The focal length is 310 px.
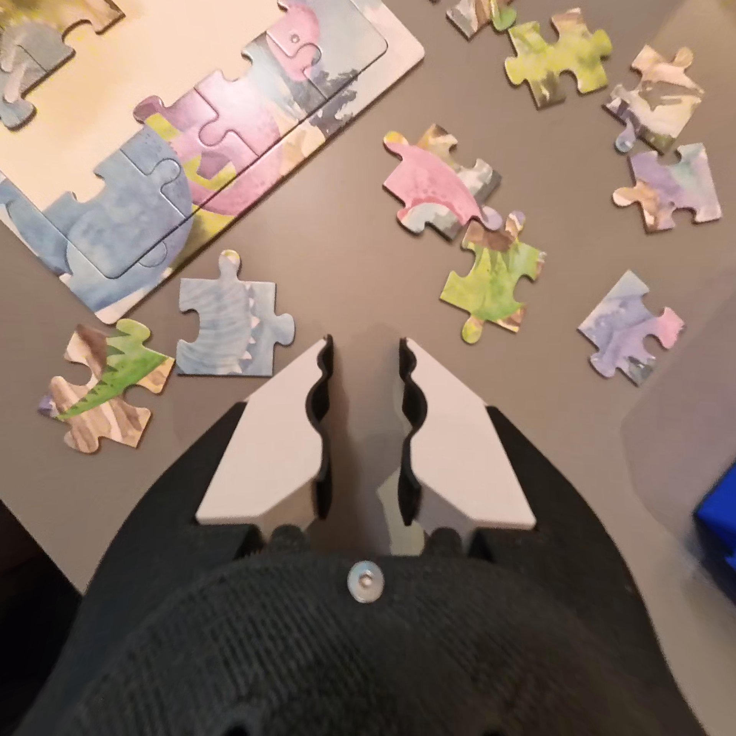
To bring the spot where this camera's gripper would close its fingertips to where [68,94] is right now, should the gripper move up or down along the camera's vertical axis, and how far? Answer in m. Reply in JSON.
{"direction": "up", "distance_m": 0.117}

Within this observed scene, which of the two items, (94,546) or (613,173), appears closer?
(94,546)

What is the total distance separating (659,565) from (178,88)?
350 mm

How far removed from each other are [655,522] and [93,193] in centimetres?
33.2

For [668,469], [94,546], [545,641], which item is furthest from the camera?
[668,469]

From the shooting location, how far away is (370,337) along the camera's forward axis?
0.158 m

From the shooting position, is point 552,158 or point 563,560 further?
point 552,158

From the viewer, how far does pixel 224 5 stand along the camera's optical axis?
0.157 meters

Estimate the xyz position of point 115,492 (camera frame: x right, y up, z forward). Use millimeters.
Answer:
(-117, -58, 144)

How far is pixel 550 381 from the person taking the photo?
165 mm

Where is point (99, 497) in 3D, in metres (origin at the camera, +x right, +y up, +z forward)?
(-0.124, -0.060, 0.143)

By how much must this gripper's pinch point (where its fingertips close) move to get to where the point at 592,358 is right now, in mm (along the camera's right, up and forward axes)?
(121, -9, 14)

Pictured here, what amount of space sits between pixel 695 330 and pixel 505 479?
18.9 cm

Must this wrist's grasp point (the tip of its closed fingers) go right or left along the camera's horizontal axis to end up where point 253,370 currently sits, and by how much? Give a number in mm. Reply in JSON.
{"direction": "left", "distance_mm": 56}

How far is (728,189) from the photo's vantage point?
7.03 inches

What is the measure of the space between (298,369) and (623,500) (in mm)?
185

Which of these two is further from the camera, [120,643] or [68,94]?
[68,94]

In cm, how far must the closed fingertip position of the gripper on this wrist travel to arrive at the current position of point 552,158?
14.5

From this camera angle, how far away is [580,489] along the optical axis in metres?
0.164

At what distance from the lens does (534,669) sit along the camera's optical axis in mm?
41

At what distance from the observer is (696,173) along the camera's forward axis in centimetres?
17.6

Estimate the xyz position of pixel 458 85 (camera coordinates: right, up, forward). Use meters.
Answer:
(0.049, 0.154, 0.168)

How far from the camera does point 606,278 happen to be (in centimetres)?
17.0

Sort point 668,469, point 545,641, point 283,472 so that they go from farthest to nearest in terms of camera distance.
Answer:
point 668,469
point 283,472
point 545,641

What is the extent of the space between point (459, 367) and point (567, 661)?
128 millimetres

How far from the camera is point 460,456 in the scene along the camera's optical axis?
0.076m

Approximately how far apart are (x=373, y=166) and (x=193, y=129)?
0.091m
